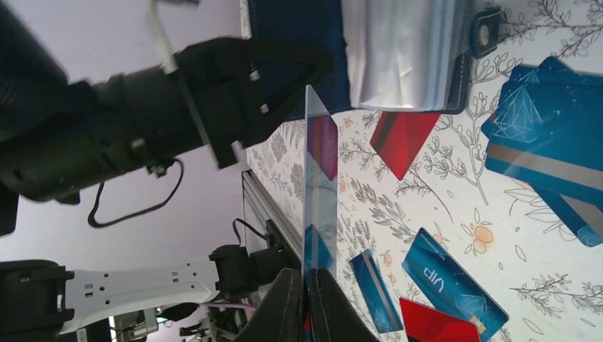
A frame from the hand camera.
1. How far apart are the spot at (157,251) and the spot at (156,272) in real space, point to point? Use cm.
Approximately 40.2 cm.
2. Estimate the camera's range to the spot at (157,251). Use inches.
Approximately 31.2 in.
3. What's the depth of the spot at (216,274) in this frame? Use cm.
Approximately 48.4 cm.
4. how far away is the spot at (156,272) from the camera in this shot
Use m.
Approximately 0.433 m.
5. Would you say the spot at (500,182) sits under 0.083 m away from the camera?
No.
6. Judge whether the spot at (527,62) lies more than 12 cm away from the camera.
Yes.
